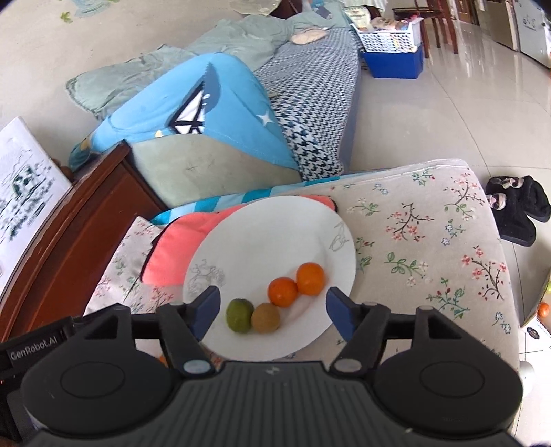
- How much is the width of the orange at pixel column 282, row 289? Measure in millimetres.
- 29mm
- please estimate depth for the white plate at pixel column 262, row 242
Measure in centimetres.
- 31.5cm
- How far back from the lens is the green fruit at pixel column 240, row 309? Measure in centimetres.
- 23.6cm
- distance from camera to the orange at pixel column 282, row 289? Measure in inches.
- 9.2in
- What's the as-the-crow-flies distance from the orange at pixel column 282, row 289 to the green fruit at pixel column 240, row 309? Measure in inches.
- 1.8in
